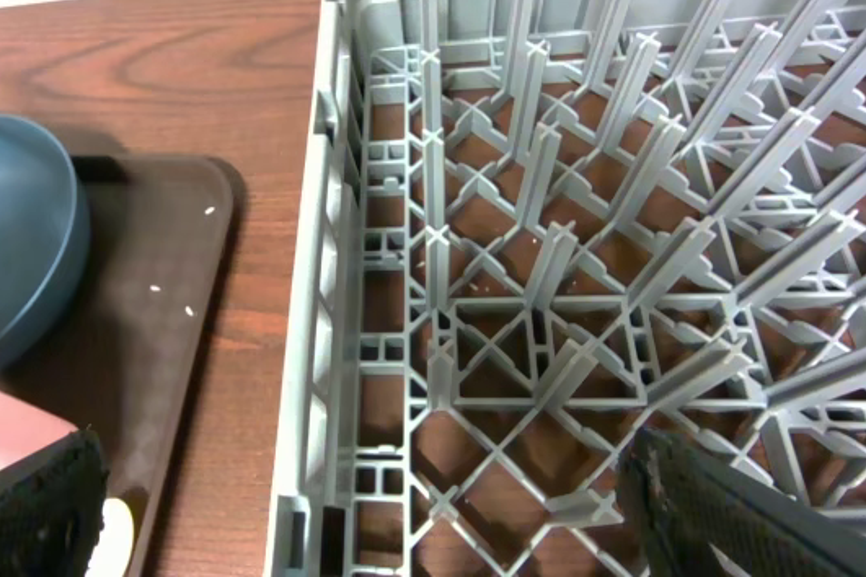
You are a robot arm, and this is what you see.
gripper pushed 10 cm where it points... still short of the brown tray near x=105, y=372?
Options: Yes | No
Yes
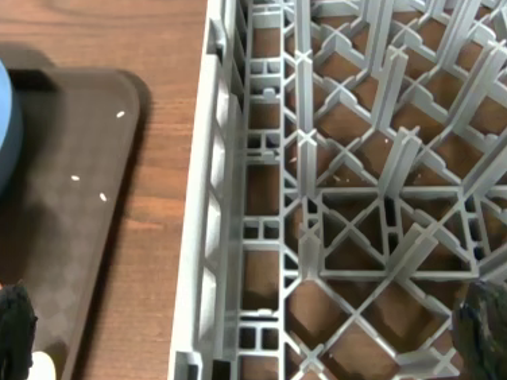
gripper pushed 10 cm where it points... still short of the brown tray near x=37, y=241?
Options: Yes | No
Yes
